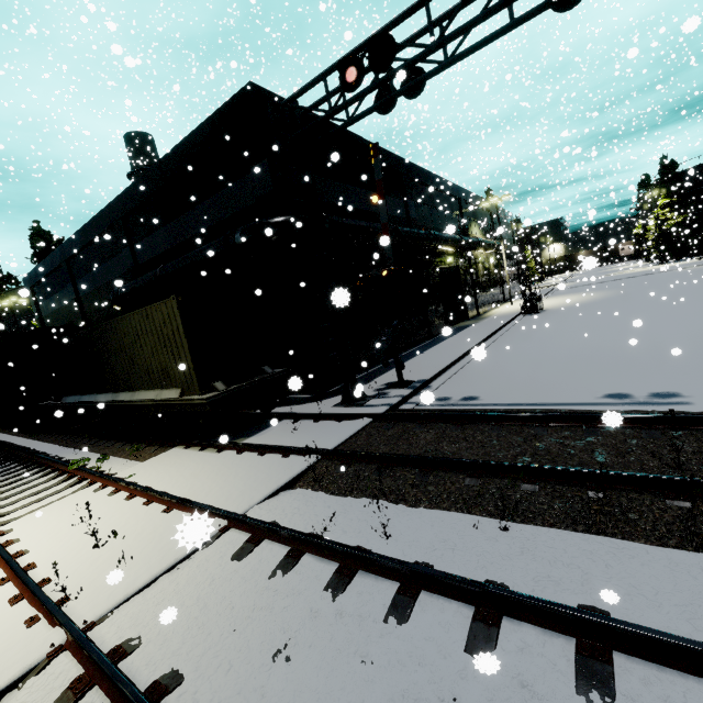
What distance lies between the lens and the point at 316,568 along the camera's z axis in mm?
4207

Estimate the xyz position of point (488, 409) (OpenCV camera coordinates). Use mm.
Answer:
(3362, 1418, 8641)

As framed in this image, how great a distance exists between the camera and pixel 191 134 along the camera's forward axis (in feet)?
45.5

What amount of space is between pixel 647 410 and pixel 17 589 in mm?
10944

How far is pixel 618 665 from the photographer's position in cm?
259

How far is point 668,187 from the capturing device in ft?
161

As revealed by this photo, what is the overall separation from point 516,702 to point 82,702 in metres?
3.69

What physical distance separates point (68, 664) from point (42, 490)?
24.4 ft

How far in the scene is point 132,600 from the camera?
14.2 feet

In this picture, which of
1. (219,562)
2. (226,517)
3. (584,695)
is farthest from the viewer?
(226,517)

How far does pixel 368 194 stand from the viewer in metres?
17.8

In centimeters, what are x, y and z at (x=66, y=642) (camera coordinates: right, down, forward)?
(-308, 314, 380)

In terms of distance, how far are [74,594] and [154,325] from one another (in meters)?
6.80

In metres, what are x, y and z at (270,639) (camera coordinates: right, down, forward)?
(-0.78, 2.79, 3.40)

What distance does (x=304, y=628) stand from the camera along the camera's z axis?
11.3 ft

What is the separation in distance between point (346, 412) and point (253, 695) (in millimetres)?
7303

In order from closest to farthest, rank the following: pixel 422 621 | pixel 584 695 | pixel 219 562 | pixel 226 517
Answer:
pixel 584 695
pixel 422 621
pixel 219 562
pixel 226 517

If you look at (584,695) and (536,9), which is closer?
(584,695)

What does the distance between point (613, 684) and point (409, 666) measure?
1453 millimetres

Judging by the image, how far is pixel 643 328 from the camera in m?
13.8

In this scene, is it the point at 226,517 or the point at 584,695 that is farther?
the point at 226,517

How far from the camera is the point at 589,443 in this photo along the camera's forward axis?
5.93 metres

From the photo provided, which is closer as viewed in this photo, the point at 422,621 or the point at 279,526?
the point at 422,621
